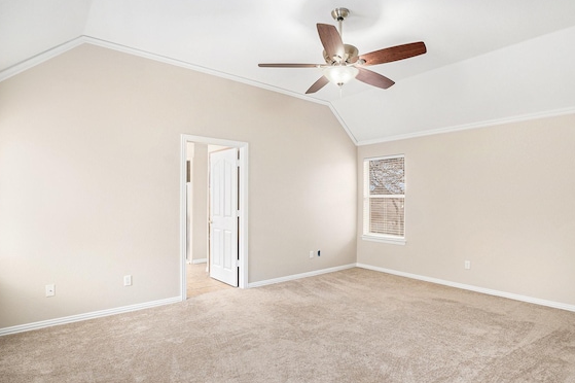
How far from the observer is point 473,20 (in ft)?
9.86

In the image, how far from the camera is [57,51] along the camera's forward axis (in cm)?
340

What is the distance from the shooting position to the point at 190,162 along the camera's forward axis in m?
6.75

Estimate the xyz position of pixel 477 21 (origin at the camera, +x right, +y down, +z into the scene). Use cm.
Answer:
(172, -153, 302)

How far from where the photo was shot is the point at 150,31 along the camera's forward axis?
3.41 meters

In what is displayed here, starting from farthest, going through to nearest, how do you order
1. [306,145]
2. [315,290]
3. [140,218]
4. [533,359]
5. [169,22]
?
[306,145] > [315,290] > [140,218] > [169,22] > [533,359]

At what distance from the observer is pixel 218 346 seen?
2.93 meters

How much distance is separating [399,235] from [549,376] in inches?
131

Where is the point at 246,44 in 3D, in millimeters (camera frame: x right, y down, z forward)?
(-435, -1558, 3630)

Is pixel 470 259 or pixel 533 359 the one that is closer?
pixel 533 359

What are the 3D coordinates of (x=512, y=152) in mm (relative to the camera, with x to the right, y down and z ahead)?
(2905, -496, 4278)

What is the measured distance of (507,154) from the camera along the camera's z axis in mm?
4322

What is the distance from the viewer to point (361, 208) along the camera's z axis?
6131 millimetres

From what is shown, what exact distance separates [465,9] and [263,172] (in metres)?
3.08

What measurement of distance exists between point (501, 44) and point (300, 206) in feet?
10.7

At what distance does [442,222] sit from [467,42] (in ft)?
8.46

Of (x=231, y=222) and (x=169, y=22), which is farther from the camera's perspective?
(x=231, y=222)

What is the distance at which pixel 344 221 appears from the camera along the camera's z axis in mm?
5974

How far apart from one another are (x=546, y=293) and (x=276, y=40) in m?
4.30

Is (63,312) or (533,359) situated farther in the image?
(63,312)

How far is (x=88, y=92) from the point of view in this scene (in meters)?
3.60

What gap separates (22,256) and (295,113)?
3.81 m

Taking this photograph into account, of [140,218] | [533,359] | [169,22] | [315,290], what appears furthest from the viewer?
[315,290]
